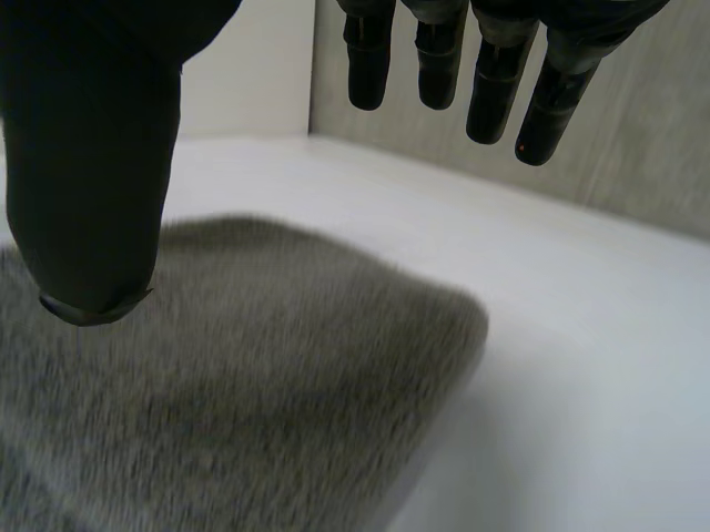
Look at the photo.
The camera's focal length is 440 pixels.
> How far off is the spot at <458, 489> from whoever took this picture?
About 18.6 centimeters
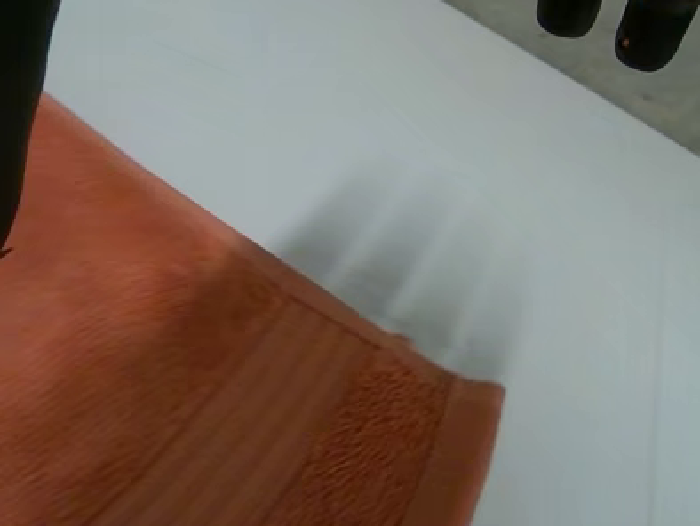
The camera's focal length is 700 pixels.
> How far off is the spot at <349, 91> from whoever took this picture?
About 37.3 centimeters
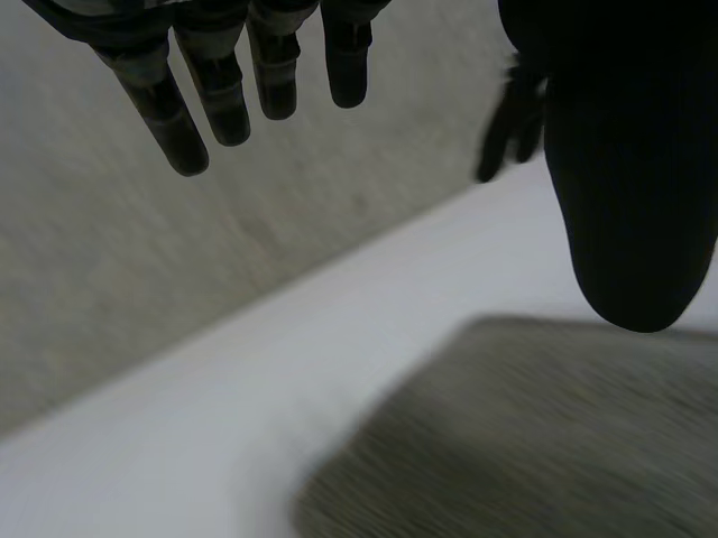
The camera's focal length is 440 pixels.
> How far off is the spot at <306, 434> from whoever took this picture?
About 32.2 centimeters
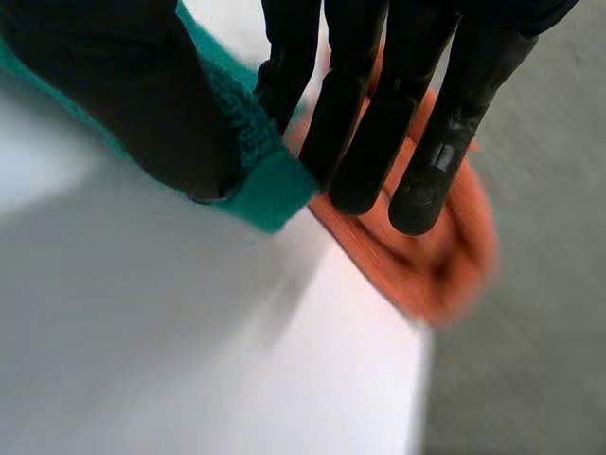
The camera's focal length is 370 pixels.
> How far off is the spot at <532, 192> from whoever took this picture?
About 63.1 centimeters
